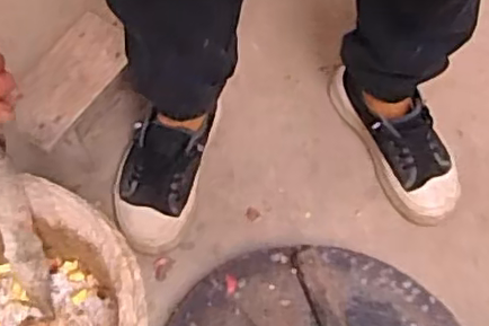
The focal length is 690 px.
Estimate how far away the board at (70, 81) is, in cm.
83.1
